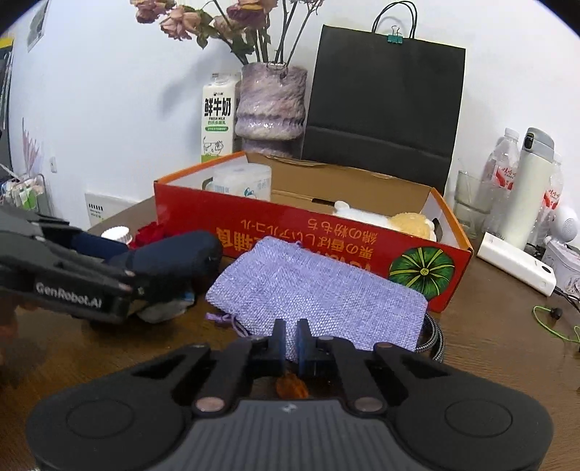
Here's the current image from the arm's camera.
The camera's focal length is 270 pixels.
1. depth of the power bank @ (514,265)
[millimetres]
302 millimetres
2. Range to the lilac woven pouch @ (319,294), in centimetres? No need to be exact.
19 centimetres
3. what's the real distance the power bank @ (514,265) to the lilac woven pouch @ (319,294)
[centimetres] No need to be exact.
34 centimetres
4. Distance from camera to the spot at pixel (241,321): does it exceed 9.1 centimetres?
Yep
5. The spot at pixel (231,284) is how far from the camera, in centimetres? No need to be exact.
18 centimetres
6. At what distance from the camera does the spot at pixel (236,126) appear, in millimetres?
467 millimetres
